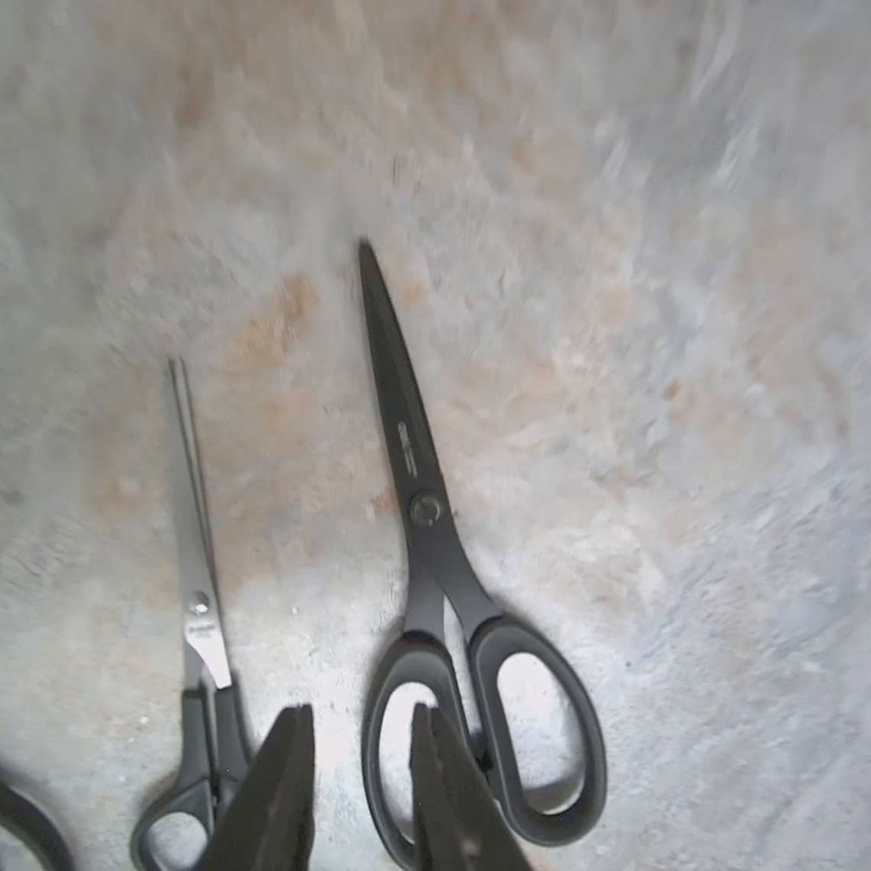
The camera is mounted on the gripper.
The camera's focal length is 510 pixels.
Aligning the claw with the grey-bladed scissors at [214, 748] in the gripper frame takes 0.05 m to the left and 0.06 m down.
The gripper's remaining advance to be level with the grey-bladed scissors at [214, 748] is 0.03 m.
